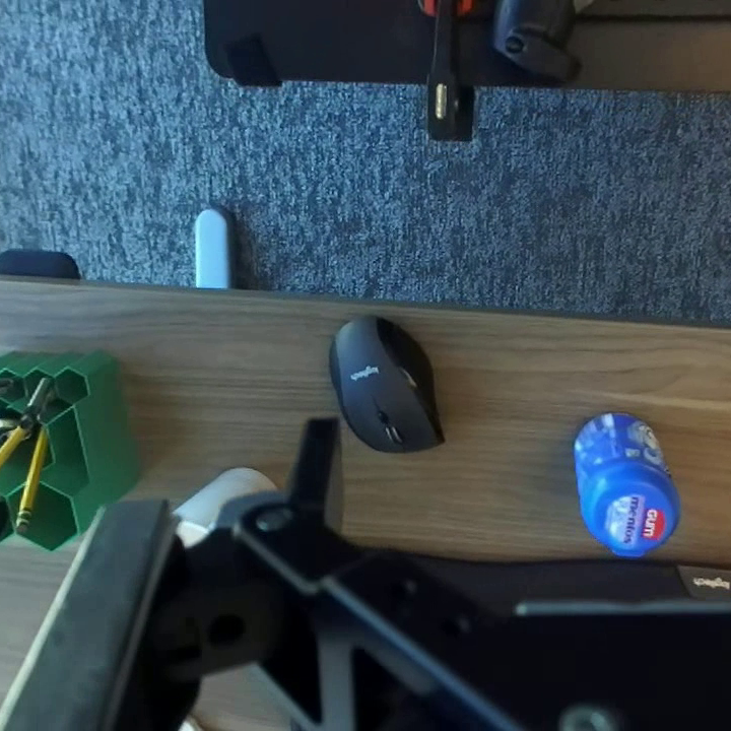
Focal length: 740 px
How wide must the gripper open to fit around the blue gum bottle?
5.4 centimeters

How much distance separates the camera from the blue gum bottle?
42.2 centimeters

